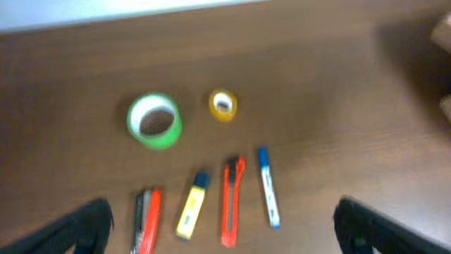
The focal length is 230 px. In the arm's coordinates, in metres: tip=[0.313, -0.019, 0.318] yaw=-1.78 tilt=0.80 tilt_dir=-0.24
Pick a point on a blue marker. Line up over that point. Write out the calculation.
Blue marker: pixel (266, 187)
Where the gripper would land: (219, 208)
Error right in the image ≈ 0.083 m
Error up in the image ≈ 0.036 m
Image right, in the arm's axes = (cos(yaw), sin(yaw)) = (cos(-1.78), sin(-1.78)) = (-0.208, -0.978)
Image up, in the arm's axes = (-sin(yaw), cos(yaw)) = (0.978, -0.208)
Move = error right × image right + error up × image up = 0.083 × (-0.208, -0.978) + 0.036 × (0.978, -0.208) = (0.018, -0.089) m
New position = tip + move = (0.313, -0.019) + (0.018, -0.089) = (0.331, -0.108) m
Length of the move = √(0.018² + (-0.089)²) = 0.091 m
Lined up before the move (within 0.02 m)? 0.091 ≥ 0.02, so no
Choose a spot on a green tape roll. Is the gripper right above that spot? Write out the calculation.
Green tape roll: pixel (154, 121)
Where the gripper would land: (219, 208)
Error right in the image ≈ -0.131 m
Error up in the image ≈ 0.161 m
Image right, in the arm's axes = (cos(yaw), sin(yaw)) = (cos(-1.78), sin(-1.78)) = (-0.208, -0.978)
Image up, in the arm's axes = (-sin(yaw), cos(yaw)) = (0.978, -0.208)
Move = error right × image right + error up × image up = -0.131 × (-0.208, -0.978) + 0.161 × (0.978, -0.208) = (0.185, 0.095) m
New position = tip + move = (0.313, -0.019) + (0.185, 0.095) = (0.498, 0.076) m
Length of the move = √(0.185² + 0.095²) = 0.208 m
Lined up (within 0.02 m)? 0.208 ≥ 0.02, so no
